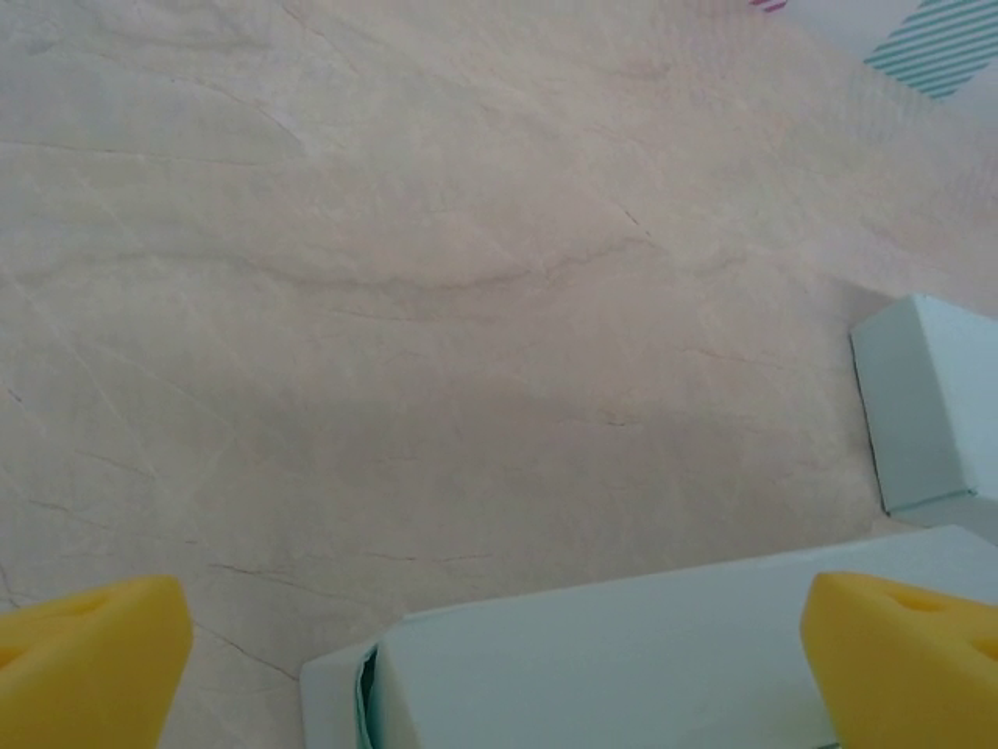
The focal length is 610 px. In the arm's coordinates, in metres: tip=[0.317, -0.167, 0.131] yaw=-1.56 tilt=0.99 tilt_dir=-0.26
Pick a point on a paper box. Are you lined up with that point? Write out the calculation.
Paper box: at (655, 656)
Spot straight below the gripper: (354, 651)
Offset right in the image ~ 0.042 m
Offset up in the image ~ -0.004 m
Image right, in the arm's axes = (cos(yaw), sin(yaw)) = (cos(-1.56), sin(-1.56)) = (0.011, -1.000)
Image up, in the arm's axes = (-sin(yaw), cos(yaw)) = (1.000, 0.011)
Move = offset right * image right + offset up * image up = 0.042 * (0.011, -1.000) + (-0.004) * (1.000, 0.011) = (-0.004, -0.042) m
Target = tip + move = (0.317, -0.167) + (-0.004, -0.042) = (0.313, -0.209) m
Distance to move = sqrt((-0.004)**2 + (-0.042)**2) = 0.042 m
Lined up (within 0.02 m)? 0.042 >= 0.02, so no
